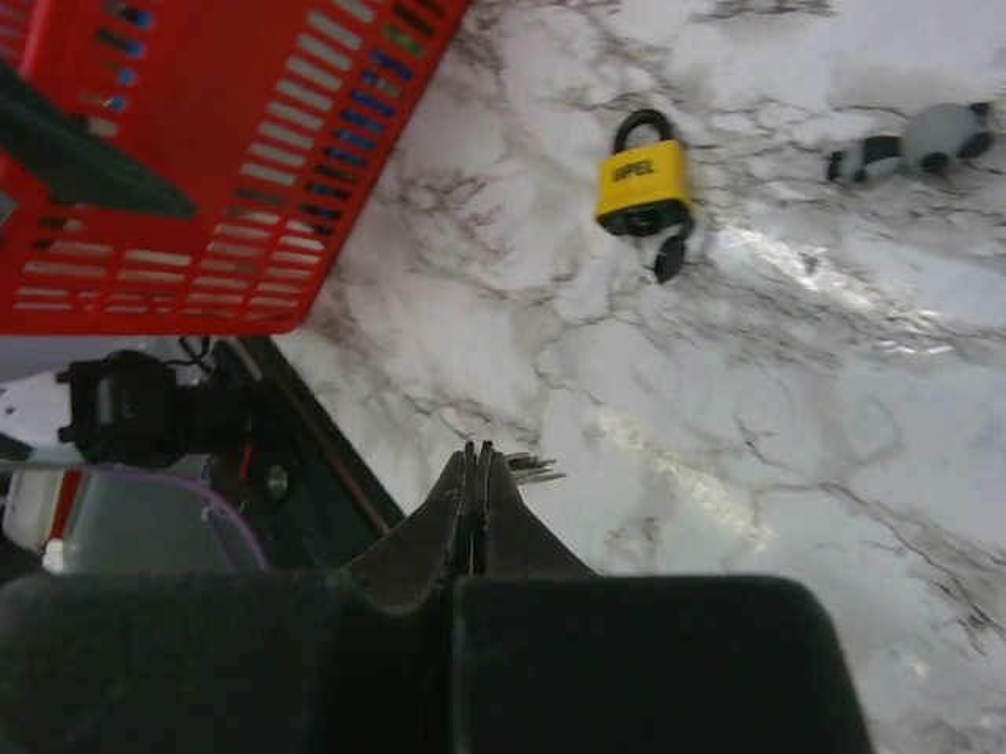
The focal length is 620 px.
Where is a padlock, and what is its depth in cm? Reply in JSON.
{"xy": [645, 197], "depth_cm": 30.6}
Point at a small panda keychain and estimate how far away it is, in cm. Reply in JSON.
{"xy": [945, 137], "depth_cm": 23.3}
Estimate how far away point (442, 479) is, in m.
0.120
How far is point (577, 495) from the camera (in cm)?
35.3
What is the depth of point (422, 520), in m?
0.098
